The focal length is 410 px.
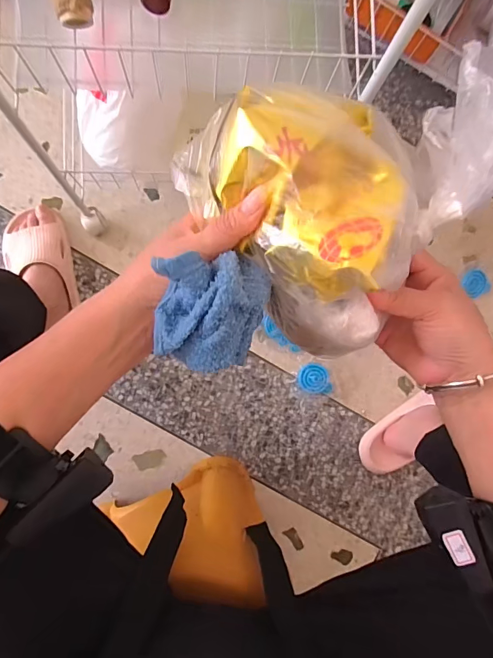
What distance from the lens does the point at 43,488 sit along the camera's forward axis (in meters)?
0.27

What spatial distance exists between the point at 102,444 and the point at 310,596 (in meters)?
0.43

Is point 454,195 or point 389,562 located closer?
point 454,195

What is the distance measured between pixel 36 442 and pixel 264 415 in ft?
1.68

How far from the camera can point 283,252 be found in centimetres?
25.5

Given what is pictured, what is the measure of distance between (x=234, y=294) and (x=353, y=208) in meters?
0.09

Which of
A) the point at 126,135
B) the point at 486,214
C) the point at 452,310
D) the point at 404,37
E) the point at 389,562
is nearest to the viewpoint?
the point at 452,310

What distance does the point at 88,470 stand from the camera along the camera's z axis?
28.4cm

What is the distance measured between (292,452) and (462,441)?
1.510 feet

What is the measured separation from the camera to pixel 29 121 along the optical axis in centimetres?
72.2

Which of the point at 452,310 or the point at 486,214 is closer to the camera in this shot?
the point at 452,310

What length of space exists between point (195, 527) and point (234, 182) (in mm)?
440

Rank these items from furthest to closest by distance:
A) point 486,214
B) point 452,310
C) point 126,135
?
point 486,214 → point 126,135 → point 452,310

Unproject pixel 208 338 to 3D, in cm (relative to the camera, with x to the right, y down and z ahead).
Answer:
(-2.3, 0.6, 25.2)

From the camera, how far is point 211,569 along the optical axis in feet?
1.49

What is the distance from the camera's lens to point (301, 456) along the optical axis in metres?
0.73

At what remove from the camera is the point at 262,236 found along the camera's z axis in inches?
10.38

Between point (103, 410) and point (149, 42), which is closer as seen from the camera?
point (149, 42)

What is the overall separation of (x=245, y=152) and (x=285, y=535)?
0.68 m

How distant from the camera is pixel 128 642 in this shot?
29.4cm

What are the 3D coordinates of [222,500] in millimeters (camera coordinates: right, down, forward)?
(-37, 262, 610)

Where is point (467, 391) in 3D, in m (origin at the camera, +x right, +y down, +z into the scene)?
(0.159, 0.045, 0.291)

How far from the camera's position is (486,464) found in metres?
0.29
